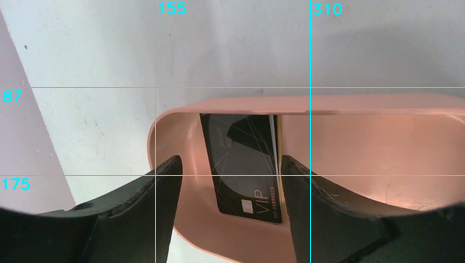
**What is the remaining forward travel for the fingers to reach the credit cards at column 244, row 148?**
In the pointing direction, the distance still to close between the jaws and the credit cards at column 244, row 148 is 0.5 inches.

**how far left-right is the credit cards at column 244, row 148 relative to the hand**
The horizontal offset in the image from the tool tip to the credit cards at column 244, row 148 is 0.4 inches to the right.

